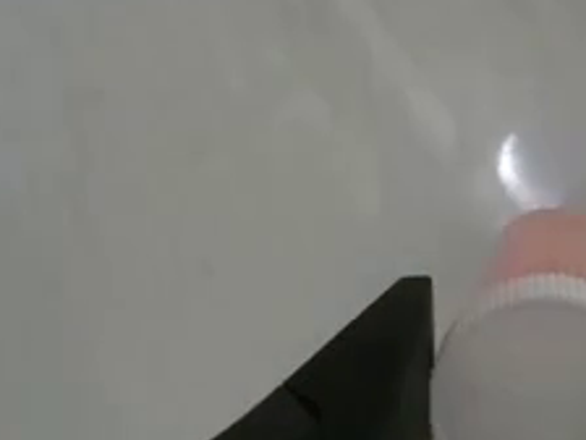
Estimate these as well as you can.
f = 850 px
distance camera to the orange white-capped bottle at <550, 399>: 81 mm
the spot at <150, 124> distance from lens: 241 mm
the spot at <283, 179> depth value: 224 mm
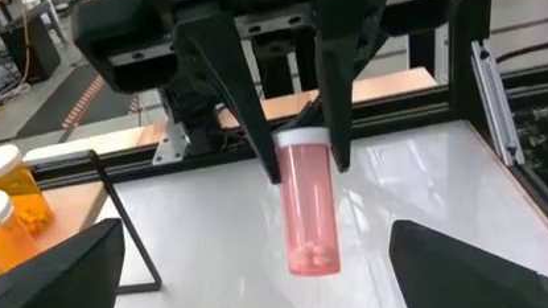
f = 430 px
distance camera to the spot at <159, 278>: 449 mm
the pink bottle at <308, 218> distance from lens: 184 mm
the spot at <79, 20> depth value: 195 mm
